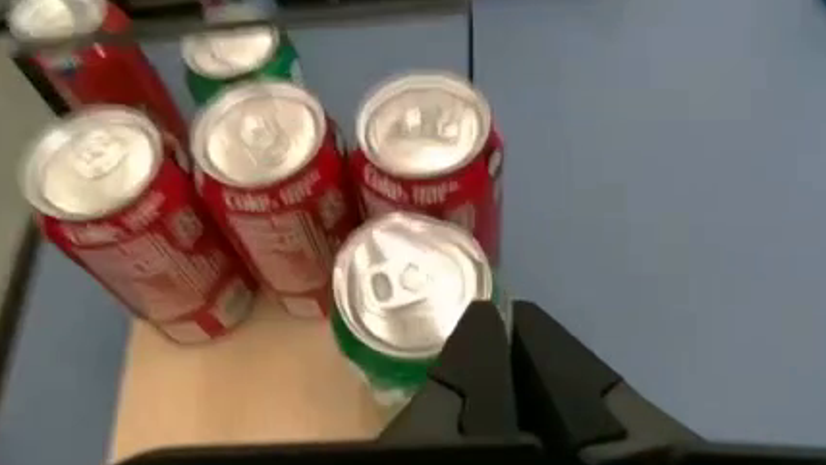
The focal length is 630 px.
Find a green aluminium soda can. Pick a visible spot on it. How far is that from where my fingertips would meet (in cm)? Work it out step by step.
Where the fingertips would meet: pixel (513, 331), depth: about 10.9 cm
Green aluminium soda can: pixel (413, 271), depth: about 21.5 cm
Forward = object depth - fingertip depth = 21.5 - 10.9 = 10.6 cm
Right of the fingertips: about -2.4 cm
Down from the fingertips: about -0.3 cm
Distance = sqrt(forward^2 + right^2 + down^2) = sqrt(10.6^2 + (-2.4)^2 + (-0.3)^2) = 10.9 cm
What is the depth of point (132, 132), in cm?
25.9
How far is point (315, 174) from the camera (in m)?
0.253
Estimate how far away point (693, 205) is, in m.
0.425
